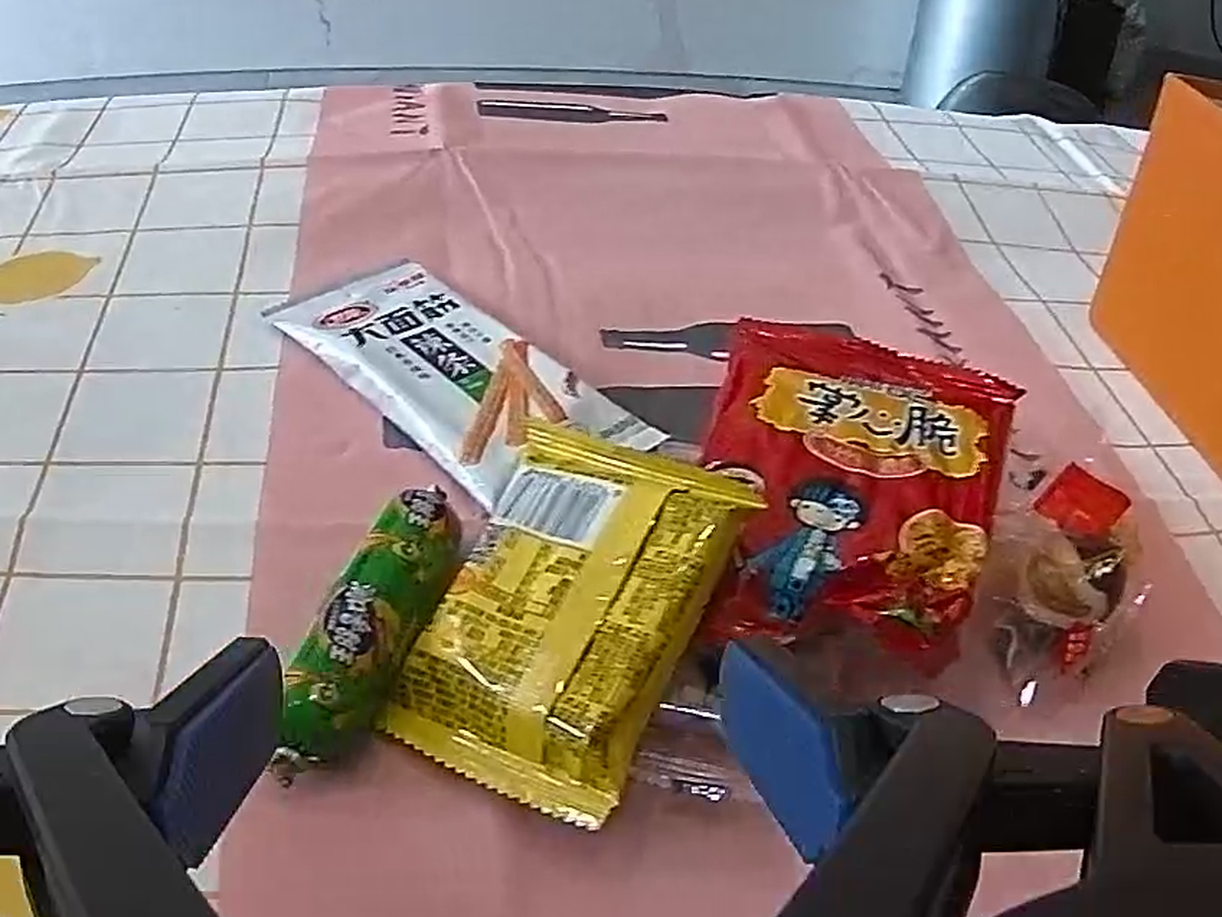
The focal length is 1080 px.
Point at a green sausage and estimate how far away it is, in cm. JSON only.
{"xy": [368, 622], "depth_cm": 24.4}
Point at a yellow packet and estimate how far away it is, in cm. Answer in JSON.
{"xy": [569, 607], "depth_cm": 23.5}
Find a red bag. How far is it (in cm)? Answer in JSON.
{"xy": [858, 492], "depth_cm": 25.5}
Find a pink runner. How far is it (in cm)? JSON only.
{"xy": [641, 218], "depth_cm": 45.3}
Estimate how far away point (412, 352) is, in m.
0.35
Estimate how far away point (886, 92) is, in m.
1.80
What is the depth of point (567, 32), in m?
1.70
